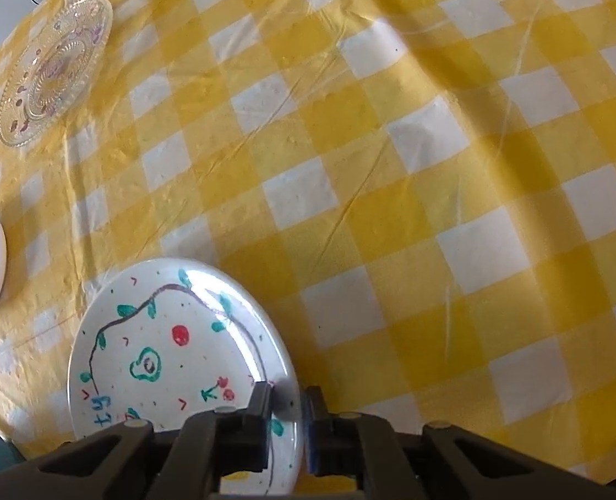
Question: Check which of the point at (408, 316) and the point at (232, 430) is farther from the camera.
Answer: The point at (408, 316).

Question: How far does the camera sit from the point at (558, 447) in cm?
Answer: Around 13.1 cm.

Question: what is distance between the point at (408, 316) and the point at (309, 268)
Give it in cm.
Answer: Around 4.8 cm.

Question: Please tell me the depth of the point at (309, 268) as seen from the camera. Give it in cm.
Answer: Around 18.0 cm.

Question: Which of these is closer to the viewer: the point at (304, 91) or the point at (213, 291)?
Answer: The point at (213, 291).

